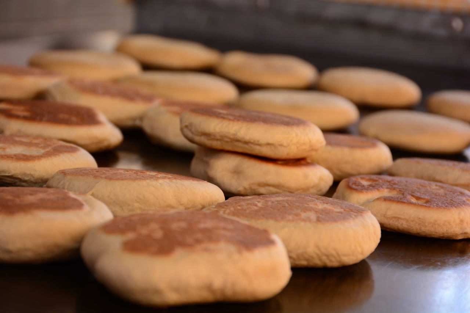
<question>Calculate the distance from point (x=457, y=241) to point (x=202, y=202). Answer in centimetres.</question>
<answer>approx. 14.9 centimetres</answer>
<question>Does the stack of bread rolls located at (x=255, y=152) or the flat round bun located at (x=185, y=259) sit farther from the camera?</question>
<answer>the stack of bread rolls</answer>
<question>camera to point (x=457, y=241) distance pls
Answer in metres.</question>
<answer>approx. 0.473 metres</answer>
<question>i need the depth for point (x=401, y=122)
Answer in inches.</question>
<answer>approx. 27.1 inches</answer>
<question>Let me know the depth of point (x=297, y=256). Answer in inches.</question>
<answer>approx. 16.2 inches</answer>
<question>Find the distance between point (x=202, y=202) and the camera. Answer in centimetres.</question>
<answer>approx. 45.0 centimetres</answer>
